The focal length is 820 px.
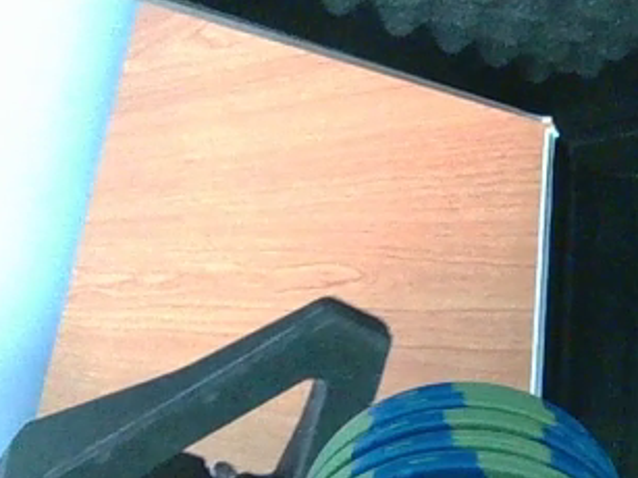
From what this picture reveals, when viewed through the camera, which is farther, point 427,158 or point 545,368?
point 427,158

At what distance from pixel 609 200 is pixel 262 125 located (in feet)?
0.89

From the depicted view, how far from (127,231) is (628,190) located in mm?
408

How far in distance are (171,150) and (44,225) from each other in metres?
0.17

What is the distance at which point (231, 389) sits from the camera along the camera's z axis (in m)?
0.15

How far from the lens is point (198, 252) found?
0.54 meters

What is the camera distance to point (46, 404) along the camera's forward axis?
25.41 inches

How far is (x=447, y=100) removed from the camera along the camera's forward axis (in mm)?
411

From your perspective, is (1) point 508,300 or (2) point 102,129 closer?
(1) point 508,300

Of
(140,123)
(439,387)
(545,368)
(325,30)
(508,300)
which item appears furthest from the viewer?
(140,123)

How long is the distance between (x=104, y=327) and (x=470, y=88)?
0.40m

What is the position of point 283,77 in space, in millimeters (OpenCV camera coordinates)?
(-21, -101, 523)

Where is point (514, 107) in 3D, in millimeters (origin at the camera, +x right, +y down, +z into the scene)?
(73, -50, 299)

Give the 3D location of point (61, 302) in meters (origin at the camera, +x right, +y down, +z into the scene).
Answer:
(-0.212, 0.053, 0.724)

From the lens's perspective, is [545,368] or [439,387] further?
[545,368]

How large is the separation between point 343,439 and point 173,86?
0.56 meters

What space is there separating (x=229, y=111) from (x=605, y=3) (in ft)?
1.17

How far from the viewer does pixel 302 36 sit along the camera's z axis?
0.757ft

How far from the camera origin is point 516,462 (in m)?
0.08

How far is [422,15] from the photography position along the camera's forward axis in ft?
0.82

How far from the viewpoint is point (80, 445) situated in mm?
157

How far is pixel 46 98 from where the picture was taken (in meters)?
0.72

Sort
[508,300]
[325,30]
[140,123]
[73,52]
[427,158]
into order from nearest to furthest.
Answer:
[325,30]
[508,300]
[427,158]
[140,123]
[73,52]
